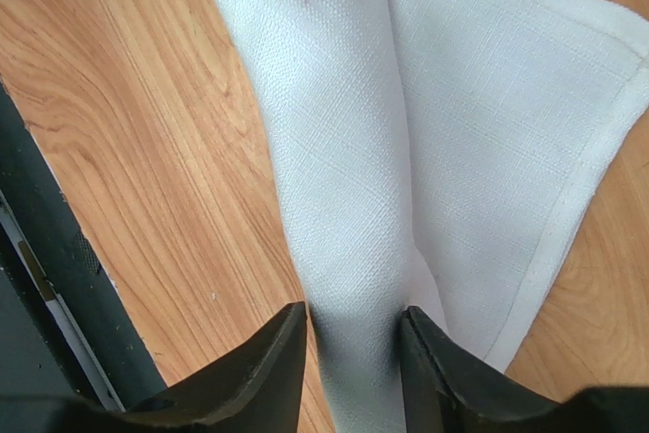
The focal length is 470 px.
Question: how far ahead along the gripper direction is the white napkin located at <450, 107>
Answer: Around 7 centimetres to go.

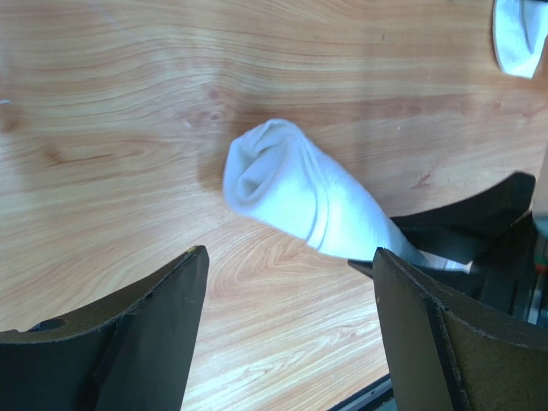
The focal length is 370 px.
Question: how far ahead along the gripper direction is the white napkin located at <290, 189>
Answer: Around 5 centimetres to go.

